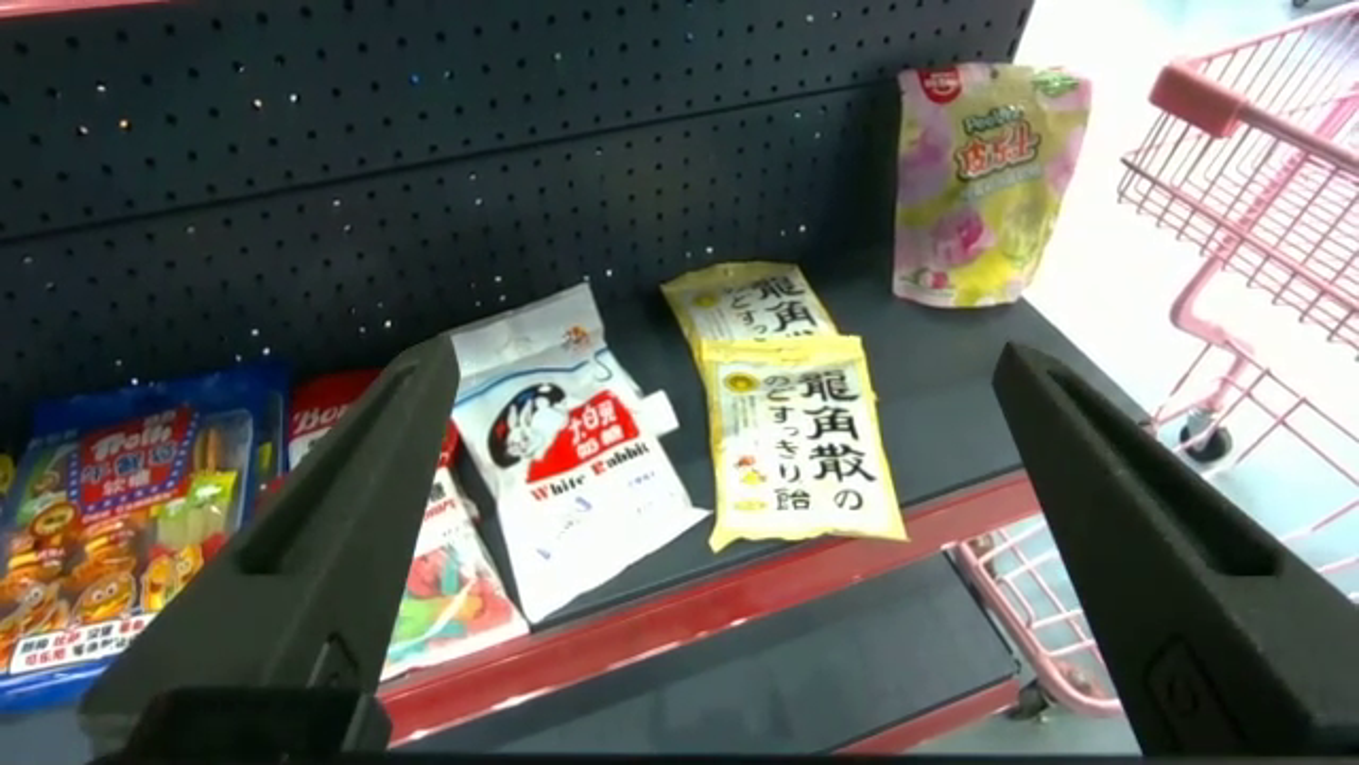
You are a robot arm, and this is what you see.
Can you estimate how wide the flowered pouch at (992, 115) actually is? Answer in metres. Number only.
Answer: 0.145
